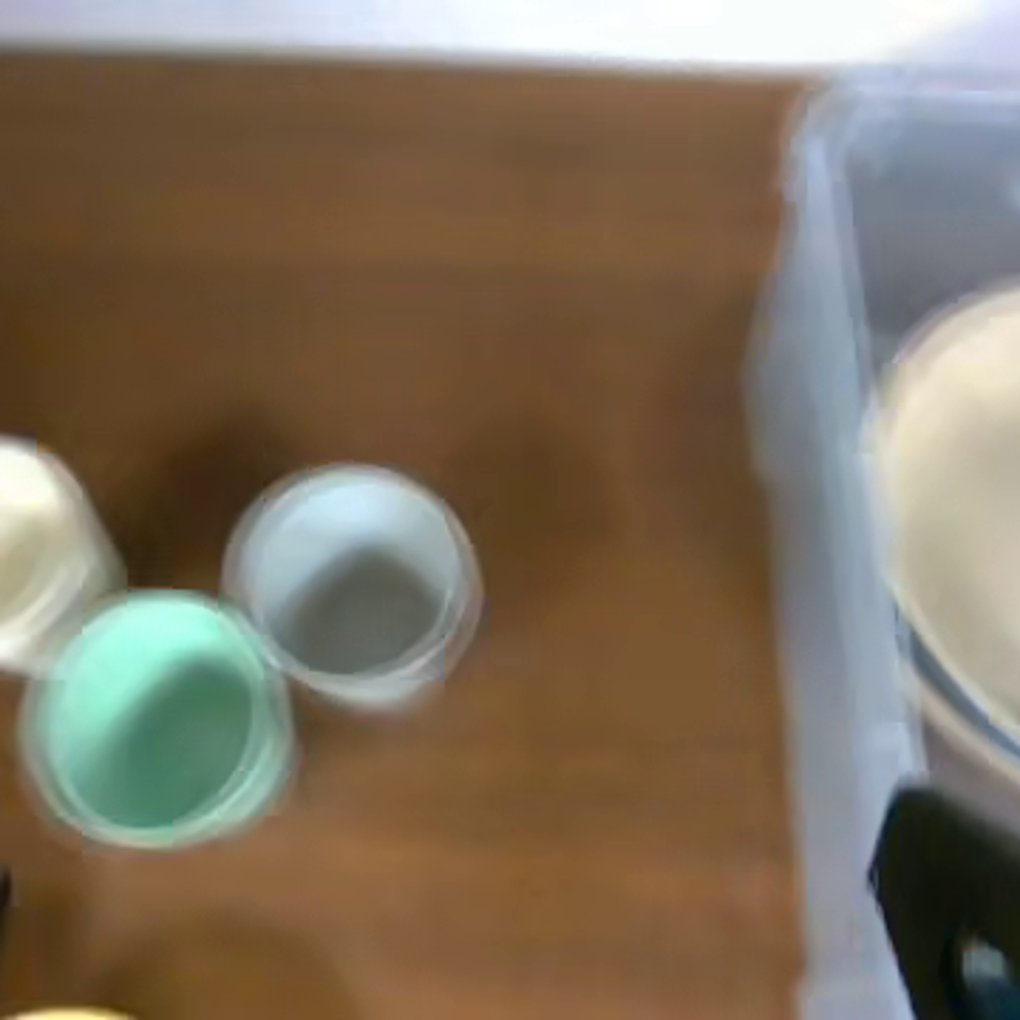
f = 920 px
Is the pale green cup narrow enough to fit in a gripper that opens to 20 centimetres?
yep
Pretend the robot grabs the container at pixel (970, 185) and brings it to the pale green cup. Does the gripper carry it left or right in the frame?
left
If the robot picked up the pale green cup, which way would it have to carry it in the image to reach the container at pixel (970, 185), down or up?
up
